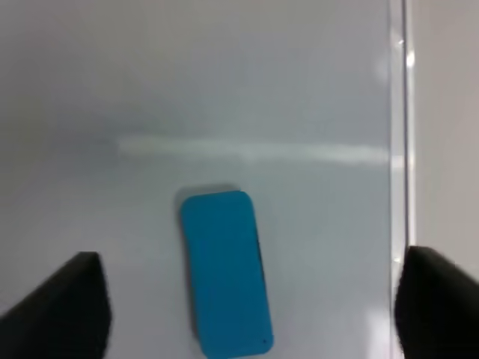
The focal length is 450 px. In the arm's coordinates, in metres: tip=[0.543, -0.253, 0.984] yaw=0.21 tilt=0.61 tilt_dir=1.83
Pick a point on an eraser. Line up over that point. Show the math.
Eraser: at (224, 273)
Going straight down, the gripper lands at: (245, 283)
Offset right in the image ≈ -0.014 m
Offset up in the image ≈ 0.006 m
Image right, in the arm's axes = (cos(yaw), sin(yaw)) = (cos(0.21), sin(0.21)) = (0.978, 0.208)
Image up, in the arm's axes = (-sin(yaw), cos(yaw)) = (-0.208, 0.978)
Move = offset right × image right + offset up × image up = -0.014 × (0.978, 0.208) + 0.006 × (-0.208, 0.978) = (-0.015, 0.003) m
Target = tip + move = (0.543, -0.253) + (-0.015, 0.003) = (0.528, -0.250) m
Distance to move = √((-0.015)² + 0.003²) = 0.015 m
Lined up already (within 0.02 m)? 0.015 < 0.02, so yes
